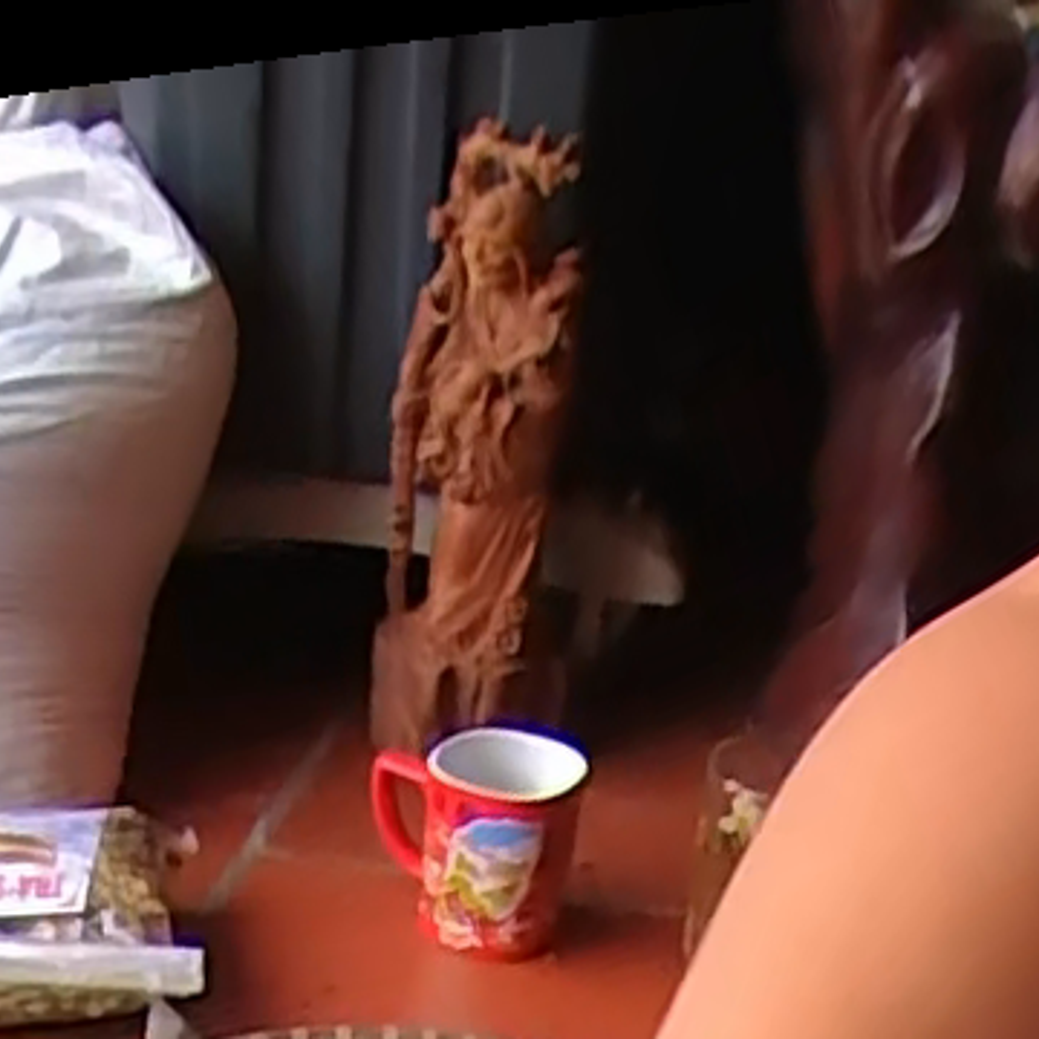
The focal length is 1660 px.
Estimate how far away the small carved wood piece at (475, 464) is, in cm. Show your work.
Edge pixels: (495, 118), (459, 731)
True size ≈ 34.7 cm
Apparent size = sqrt((495 - 459)^2 + (731 - 118)^2) = 614 px
Depth = focal length * true size / apparent size = 1660 * 34.7 / 614 = 93.8 cm
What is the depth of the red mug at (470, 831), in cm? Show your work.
Edge pixels: (488, 725), (488, 957)
True size ≈ 11.5 cm
Apparent size = 957 - 725 = 232 px
Depth = focal length * true size / apparent size = 1660 * 11.5 / 232 = 82.3 cm
